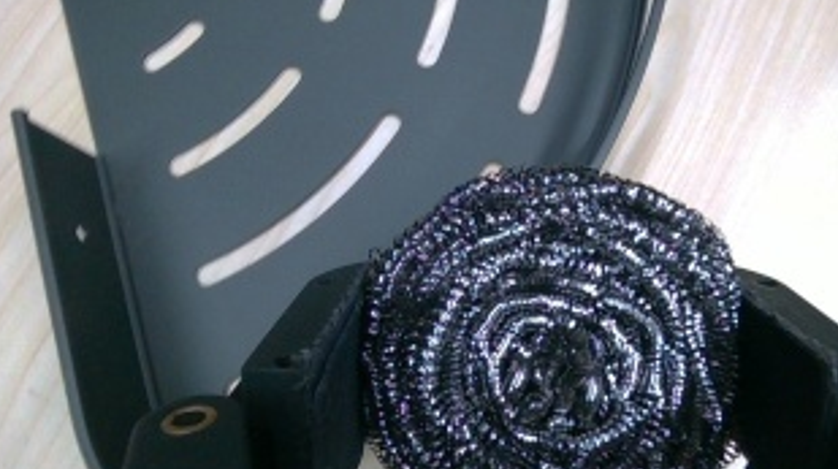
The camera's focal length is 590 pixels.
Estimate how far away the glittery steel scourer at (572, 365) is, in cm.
8.7
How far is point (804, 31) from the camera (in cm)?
21.4
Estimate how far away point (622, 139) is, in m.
0.207
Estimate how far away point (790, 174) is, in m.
0.205
